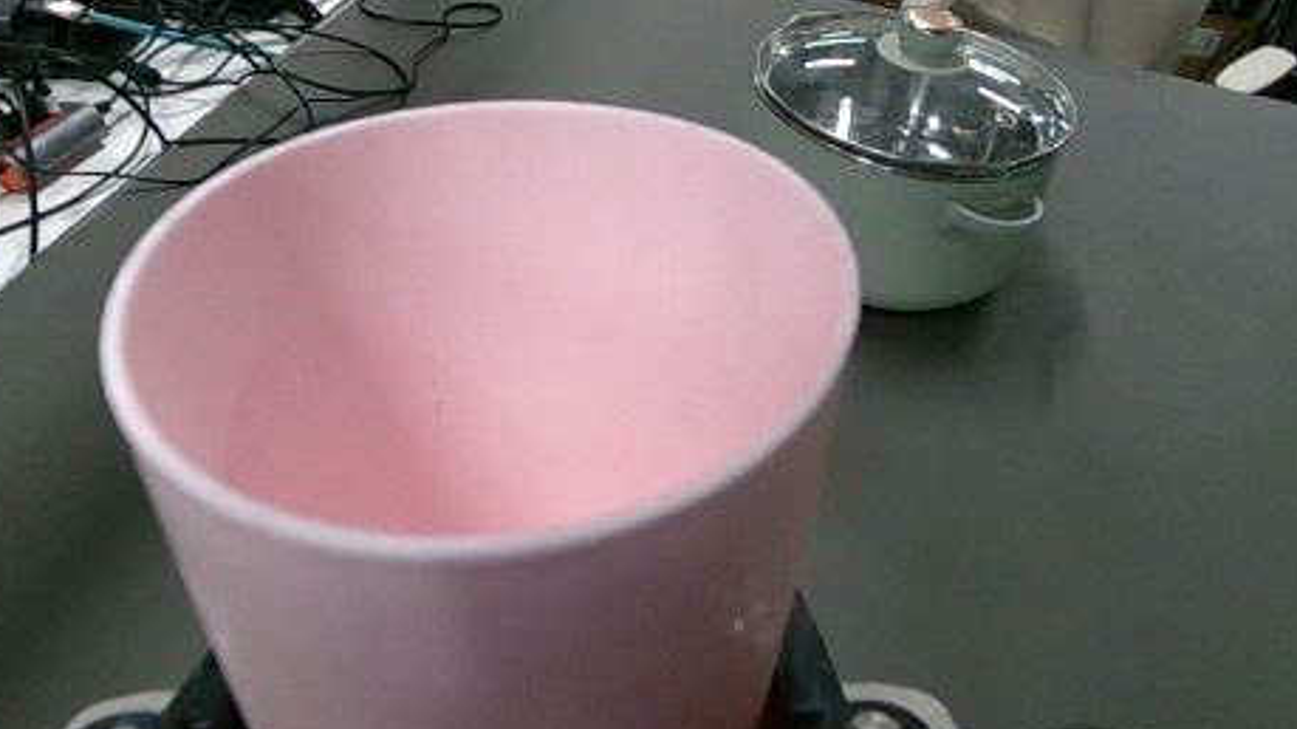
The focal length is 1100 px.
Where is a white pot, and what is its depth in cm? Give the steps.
Pixel: (925, 125)
Opposite edges: (915, 15), (915, 309)
Size in the image = 309 - 15 = 294 px
True size ≈ 21.2 cm
Distance from the camera = focal length · true size / size in the image = 1100 · 21.2 / 294 = 79.3 cm
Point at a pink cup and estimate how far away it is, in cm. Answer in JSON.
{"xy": [467, 380], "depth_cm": 14.6}
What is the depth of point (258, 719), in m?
0.10
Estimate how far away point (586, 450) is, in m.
0.15
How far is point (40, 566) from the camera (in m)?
0.58
